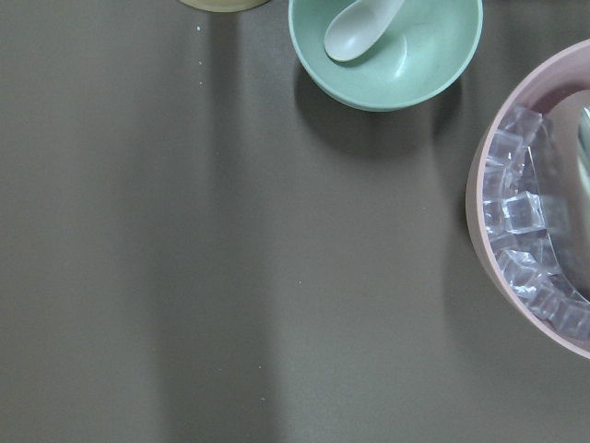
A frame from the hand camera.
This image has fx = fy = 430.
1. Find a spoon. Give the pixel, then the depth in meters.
(355, 32), 0.34 meters
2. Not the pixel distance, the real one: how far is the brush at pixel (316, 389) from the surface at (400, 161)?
This image doesn't seem to have a brush in it.
